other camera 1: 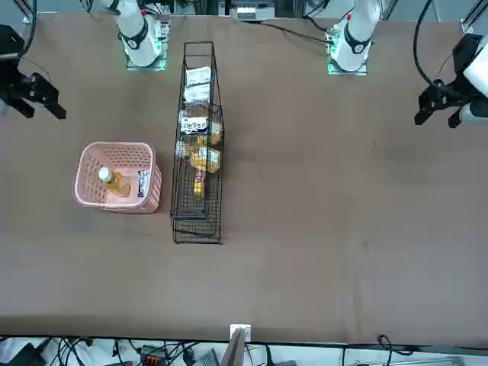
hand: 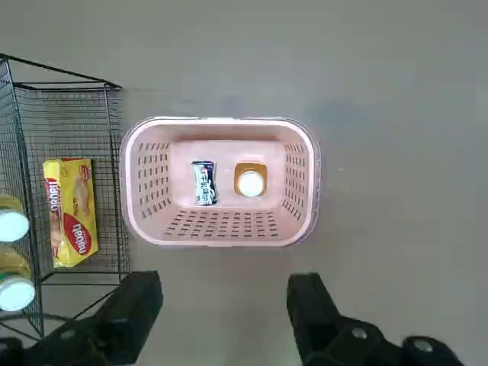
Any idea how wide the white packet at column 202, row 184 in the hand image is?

~37 mm

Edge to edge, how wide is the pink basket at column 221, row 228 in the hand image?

~198 mm

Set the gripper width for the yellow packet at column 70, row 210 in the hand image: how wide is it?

~87 mm

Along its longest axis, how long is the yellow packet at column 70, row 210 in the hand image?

~203 mm

